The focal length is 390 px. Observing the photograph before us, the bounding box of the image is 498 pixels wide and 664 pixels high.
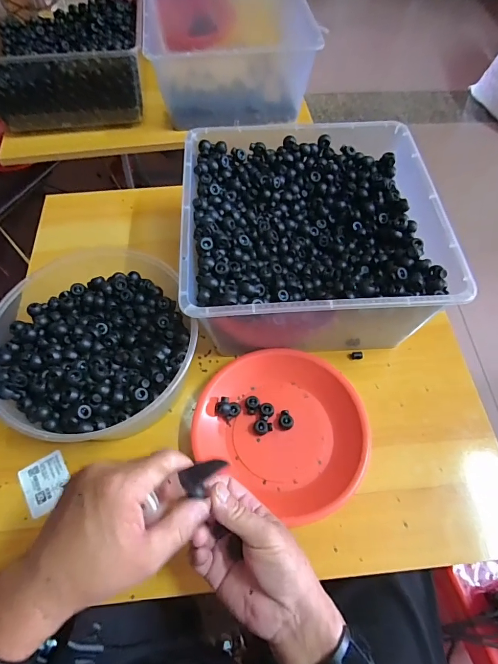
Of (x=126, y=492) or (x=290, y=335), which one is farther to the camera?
(x=290, y=335)

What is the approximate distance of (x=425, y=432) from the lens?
1.514ft

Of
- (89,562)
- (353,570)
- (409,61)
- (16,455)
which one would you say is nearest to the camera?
(89,562)

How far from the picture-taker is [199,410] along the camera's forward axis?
453mm

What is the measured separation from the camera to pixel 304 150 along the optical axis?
20.55 inches

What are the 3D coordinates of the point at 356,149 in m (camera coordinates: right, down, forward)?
(0.148, -0.252, 0.539)

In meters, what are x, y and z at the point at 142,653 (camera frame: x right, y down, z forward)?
(-0.120, 0.361, 0.439)

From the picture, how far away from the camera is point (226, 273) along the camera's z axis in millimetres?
446

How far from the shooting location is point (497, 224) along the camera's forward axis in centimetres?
164.5

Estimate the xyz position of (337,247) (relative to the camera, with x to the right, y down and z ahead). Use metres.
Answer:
(0.115, -0.109, 0.507)

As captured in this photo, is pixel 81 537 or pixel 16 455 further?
pixel 16 455

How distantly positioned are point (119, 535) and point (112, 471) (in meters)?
0.041

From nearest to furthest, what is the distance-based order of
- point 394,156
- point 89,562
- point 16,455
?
point 89,562, point 16,455, point 394,156

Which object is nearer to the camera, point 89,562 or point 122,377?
point 89,562

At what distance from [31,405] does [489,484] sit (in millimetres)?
498

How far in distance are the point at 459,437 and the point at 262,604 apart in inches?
11.45

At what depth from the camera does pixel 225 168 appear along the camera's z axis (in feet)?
1.699

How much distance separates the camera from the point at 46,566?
0.846 feet

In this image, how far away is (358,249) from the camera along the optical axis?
509 millimetres

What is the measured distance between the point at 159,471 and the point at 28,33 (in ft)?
2.879

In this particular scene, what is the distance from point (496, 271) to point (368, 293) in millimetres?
1593

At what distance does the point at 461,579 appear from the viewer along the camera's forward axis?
0.580 metres

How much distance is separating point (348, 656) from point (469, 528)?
0.195 metres
